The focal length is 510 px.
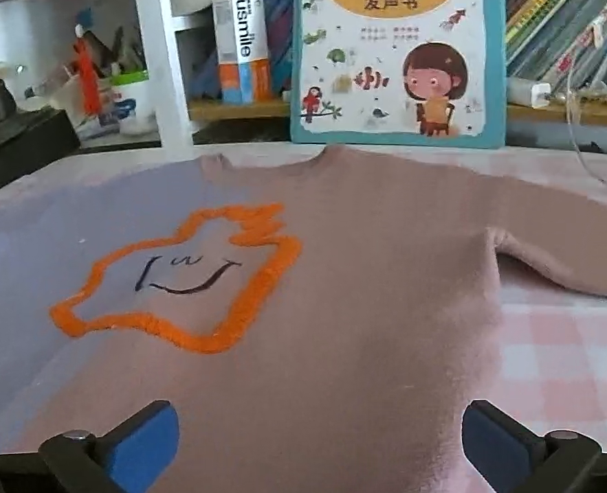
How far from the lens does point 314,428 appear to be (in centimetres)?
18.5

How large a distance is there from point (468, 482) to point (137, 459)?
11.5cm

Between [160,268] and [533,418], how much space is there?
231mm

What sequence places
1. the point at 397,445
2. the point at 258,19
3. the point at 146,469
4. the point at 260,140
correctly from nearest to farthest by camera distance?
the point at 146,469 < the point at 397,445 < the point at 258,19 < the point at 260,140

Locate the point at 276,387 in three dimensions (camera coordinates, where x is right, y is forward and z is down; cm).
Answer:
(-1.2, 20.8, 5.9)

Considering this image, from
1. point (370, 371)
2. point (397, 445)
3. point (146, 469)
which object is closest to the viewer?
point (146, 469)

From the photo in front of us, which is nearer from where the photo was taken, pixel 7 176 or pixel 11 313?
pixel 11 313

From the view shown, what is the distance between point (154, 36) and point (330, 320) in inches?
19.69

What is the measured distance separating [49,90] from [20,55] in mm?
104

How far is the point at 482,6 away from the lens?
486 millimetres

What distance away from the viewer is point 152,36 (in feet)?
1.937

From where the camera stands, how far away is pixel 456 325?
22.2 centimetres

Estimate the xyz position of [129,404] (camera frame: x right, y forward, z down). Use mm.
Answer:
(-75, 203, 66)

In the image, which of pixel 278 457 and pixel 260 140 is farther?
pixel 260 140

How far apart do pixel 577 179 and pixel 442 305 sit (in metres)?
0.264

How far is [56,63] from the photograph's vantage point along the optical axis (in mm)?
894

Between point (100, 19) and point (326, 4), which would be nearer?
point (326, 4)

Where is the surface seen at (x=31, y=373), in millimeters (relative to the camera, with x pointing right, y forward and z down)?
(-140, 232, 62)

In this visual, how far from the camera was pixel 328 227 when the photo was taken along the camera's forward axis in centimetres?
34.4

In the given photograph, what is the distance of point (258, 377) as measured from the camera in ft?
0.703

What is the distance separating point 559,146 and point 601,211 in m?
0.218

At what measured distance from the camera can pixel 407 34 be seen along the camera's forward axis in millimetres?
519

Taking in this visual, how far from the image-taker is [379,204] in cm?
36.8
